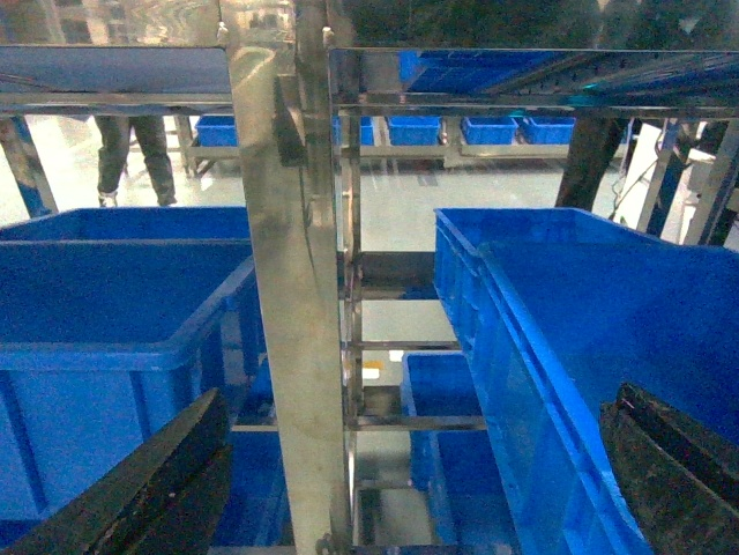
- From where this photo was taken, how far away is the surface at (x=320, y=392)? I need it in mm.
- It's about 248 millimetres away.
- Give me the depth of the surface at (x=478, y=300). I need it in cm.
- It's roughly 59.5 centimetres from the lens.
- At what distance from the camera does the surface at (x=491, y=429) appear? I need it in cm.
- 50.4 centimetres from the camera.
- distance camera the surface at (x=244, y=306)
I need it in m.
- Somewhere near 0.520 metres.
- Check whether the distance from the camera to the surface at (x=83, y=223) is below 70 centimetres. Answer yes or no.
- no
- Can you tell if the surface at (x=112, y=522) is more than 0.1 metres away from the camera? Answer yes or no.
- no
